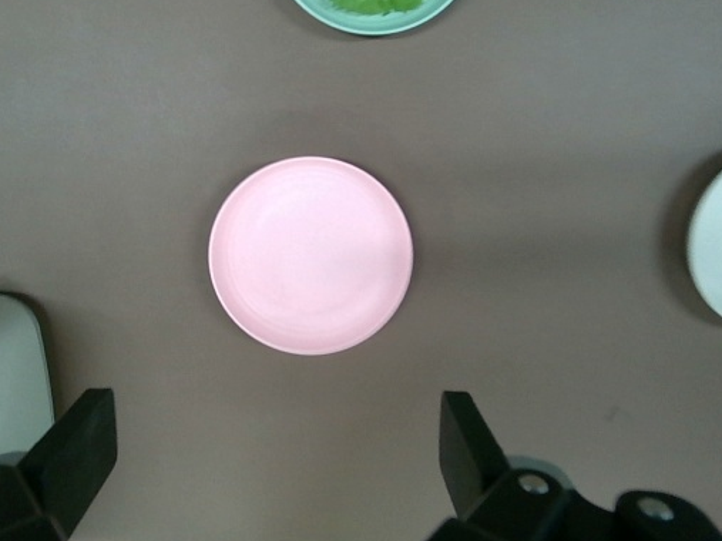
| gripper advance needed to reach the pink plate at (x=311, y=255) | 15.5 in |
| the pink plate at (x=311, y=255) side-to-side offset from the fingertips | 0.3 in right |
